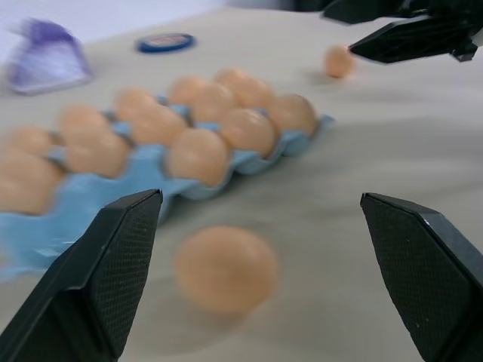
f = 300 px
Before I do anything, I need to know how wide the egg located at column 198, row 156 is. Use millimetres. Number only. 42
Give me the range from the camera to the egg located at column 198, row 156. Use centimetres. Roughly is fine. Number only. 20
